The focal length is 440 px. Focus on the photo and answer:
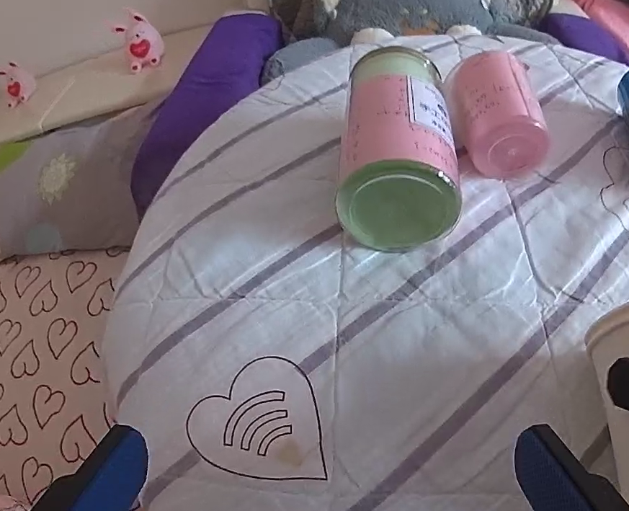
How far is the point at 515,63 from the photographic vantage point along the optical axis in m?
0.259

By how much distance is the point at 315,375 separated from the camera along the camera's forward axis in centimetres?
20.5

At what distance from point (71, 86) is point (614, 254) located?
55.14 inches

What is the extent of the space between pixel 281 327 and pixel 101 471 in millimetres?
147

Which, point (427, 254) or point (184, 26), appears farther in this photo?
point (184, 26)

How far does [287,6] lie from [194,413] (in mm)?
972

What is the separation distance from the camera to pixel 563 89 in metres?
0.340

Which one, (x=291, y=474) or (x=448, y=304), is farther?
(x=448, y=304)

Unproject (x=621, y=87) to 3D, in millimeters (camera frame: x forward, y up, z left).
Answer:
(287, 148, -252)

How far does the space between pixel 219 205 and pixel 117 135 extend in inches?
29.36

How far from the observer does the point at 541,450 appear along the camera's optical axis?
0.088 meters

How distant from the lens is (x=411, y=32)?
2.603 ft

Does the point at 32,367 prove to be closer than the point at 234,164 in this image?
No

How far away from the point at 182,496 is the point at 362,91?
0.795ft

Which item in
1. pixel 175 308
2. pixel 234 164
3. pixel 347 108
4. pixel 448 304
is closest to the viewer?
pixel 448 304

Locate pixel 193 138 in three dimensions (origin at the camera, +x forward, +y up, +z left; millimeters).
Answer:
(621, 173, 177)

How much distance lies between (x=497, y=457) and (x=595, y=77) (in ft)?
1.235

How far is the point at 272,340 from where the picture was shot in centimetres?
22.0

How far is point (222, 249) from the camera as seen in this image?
265 millimetres

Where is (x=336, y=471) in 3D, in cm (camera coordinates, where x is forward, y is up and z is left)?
(17.4, -9.2, -0.9)

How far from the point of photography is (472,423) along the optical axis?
0.587 ft

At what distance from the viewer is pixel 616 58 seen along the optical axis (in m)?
0.647

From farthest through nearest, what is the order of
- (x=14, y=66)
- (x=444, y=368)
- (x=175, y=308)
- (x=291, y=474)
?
(x=14, y=66)
(x=175, y=308)
(x=444, y=368)
(x=291, y=474)
